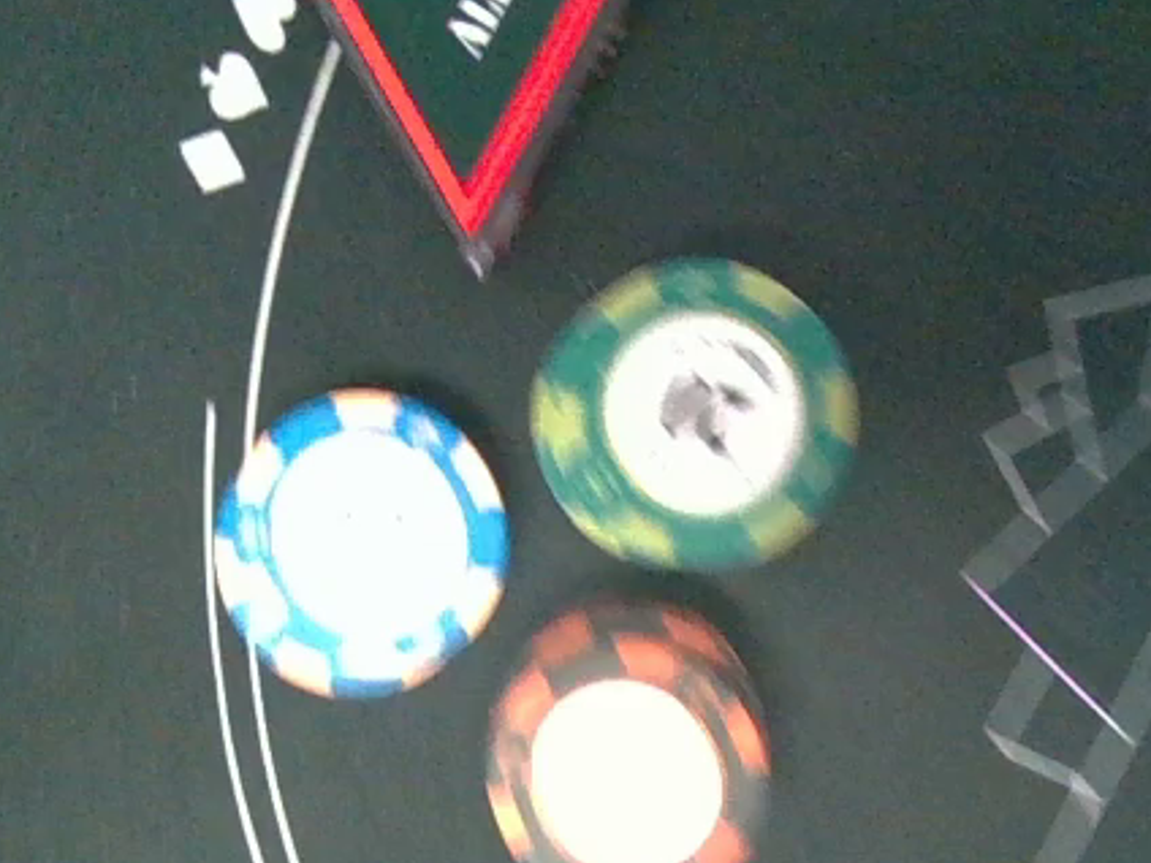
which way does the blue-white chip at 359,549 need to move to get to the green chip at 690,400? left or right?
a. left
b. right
b. right

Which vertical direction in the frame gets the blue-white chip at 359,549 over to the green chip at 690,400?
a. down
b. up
b. up

